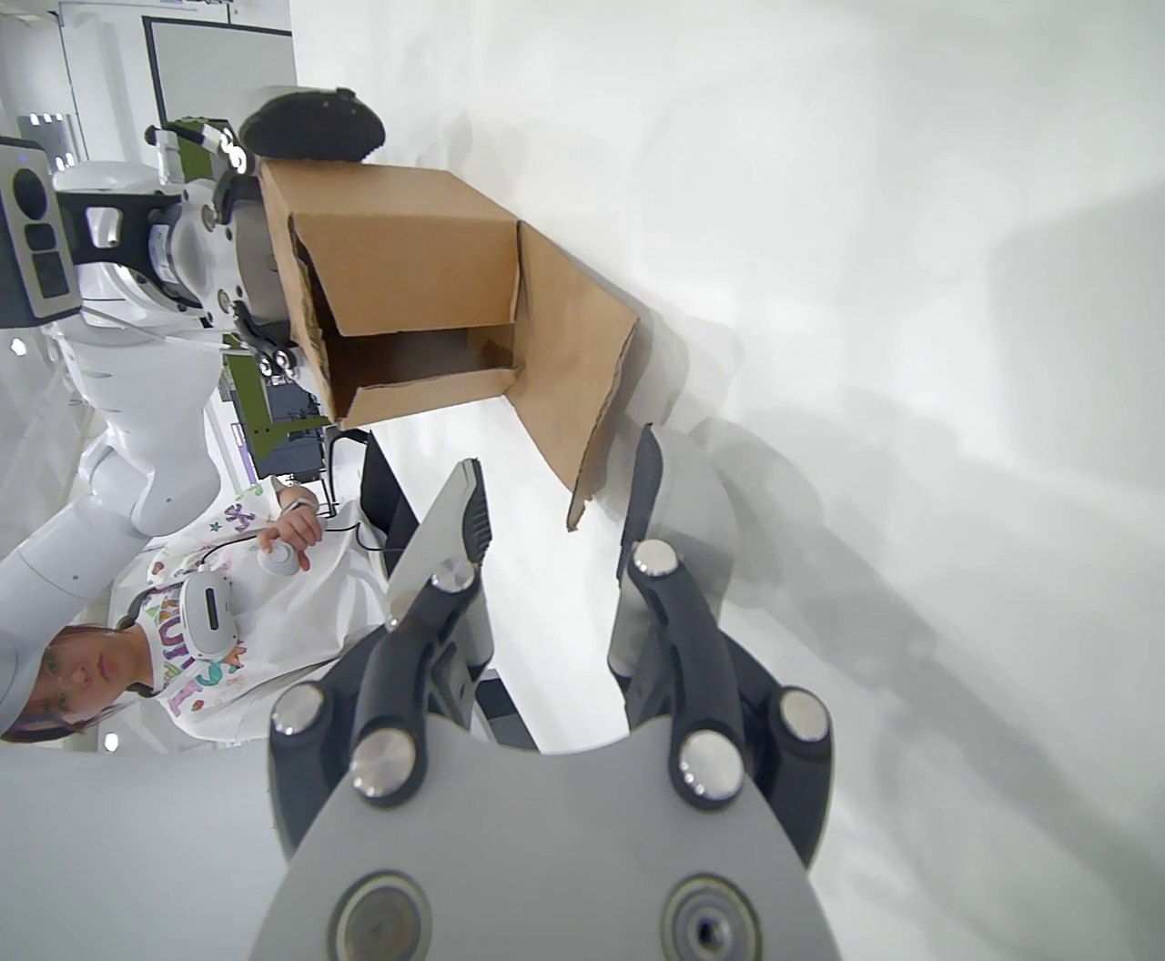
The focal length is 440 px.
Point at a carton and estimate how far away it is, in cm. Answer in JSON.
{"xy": [422, 298], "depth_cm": 16.0}
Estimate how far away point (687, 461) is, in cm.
10.0
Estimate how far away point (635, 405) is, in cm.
13.8
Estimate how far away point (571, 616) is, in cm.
22.1
